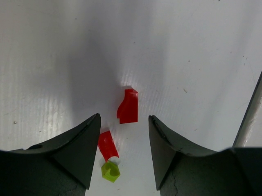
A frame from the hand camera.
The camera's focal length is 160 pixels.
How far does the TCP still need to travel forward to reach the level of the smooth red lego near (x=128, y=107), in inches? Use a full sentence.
Along where the gripper points, the separation between its tips and the smooth red lego near (x=128, y=107) is 0.5 in.
